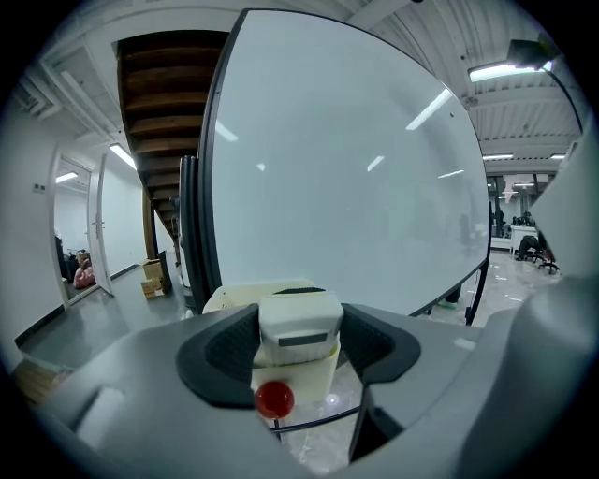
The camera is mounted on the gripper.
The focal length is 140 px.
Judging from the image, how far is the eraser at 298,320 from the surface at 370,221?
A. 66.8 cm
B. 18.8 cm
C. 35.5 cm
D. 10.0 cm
B.
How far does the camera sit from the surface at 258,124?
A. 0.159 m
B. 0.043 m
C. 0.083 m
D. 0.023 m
A.
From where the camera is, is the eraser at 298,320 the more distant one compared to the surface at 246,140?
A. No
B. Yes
A.
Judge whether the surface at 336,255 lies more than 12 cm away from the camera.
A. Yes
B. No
A.
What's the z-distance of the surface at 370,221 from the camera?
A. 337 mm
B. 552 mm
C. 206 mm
C.
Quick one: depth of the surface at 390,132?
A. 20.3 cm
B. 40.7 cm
A.
